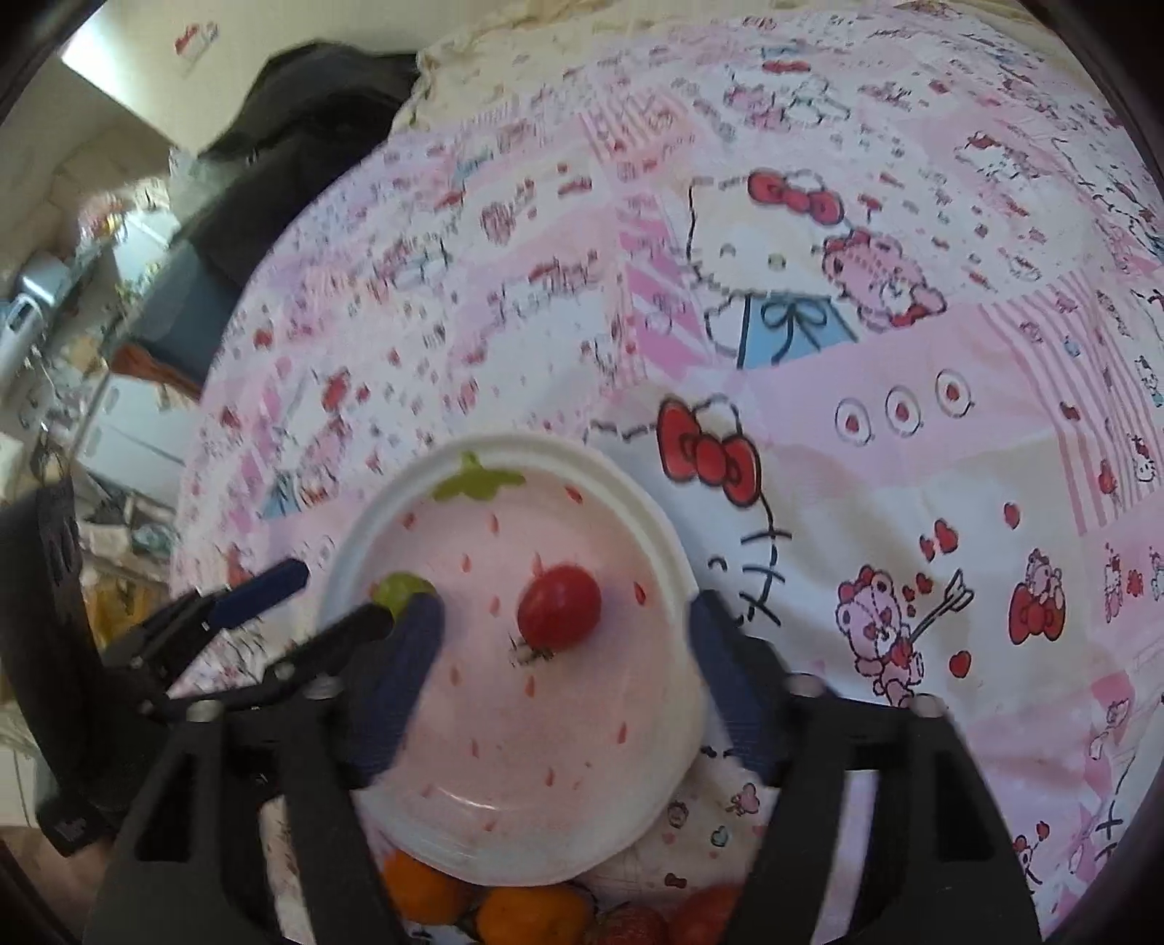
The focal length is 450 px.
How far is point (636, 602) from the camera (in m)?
0.160
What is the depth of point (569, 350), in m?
0.204
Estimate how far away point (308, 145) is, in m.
0.588
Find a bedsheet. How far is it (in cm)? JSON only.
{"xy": [834, 273], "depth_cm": 15.1}
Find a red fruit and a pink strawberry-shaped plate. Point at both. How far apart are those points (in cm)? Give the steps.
Red fruit: at (559, 608), depth: about 15.5 cm
Pink strawberry-shaped plate: at (527, 773), depth: about 15.9 cm
Gap in the image plane: about 7.8 cm
Depth gap = 15.9 - 15.5 = 0.4 cm
Distance = sqrt(gap in the image plane^2 + depth gap^2) = sqrt(7.8^2 + 0.4^2) = 7.8 cm
